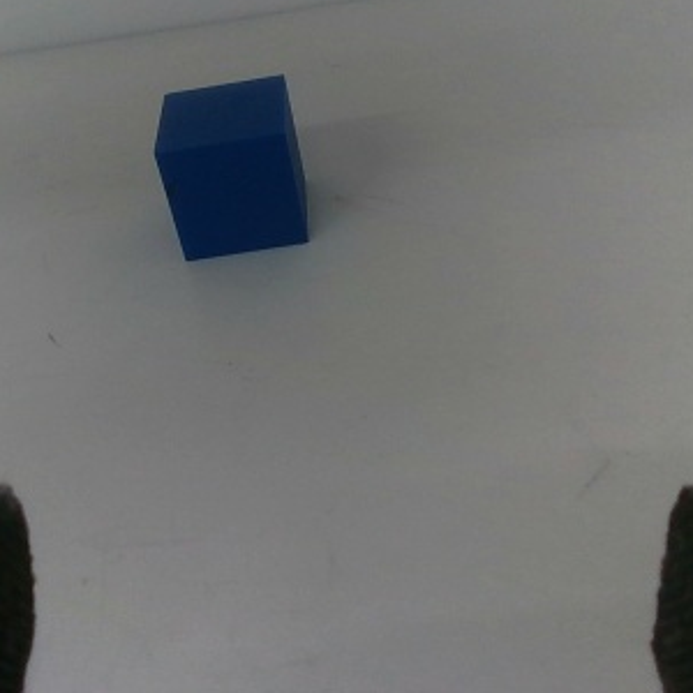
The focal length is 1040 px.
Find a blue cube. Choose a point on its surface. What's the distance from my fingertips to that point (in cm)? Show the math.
Where the fingertips would meet: at (352, 553), depth ≈ 11.9 cm
Blue cube: at (229, 162), depth ≈ 39.6 cm
Forward = object depth − fingertip depth = 39.6 − 11.9 = 27.7 cm
Right of the fingertips ≈ -3.1 cm
Down from the fingertips ≈ -7.4 cm
Distance = √(forward² + right² + down²) = √(27.7² + (-3.1)² + (-7.4)²) = 28.8 cm
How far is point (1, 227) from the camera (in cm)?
47.5
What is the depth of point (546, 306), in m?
0.362
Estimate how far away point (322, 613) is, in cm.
27.5
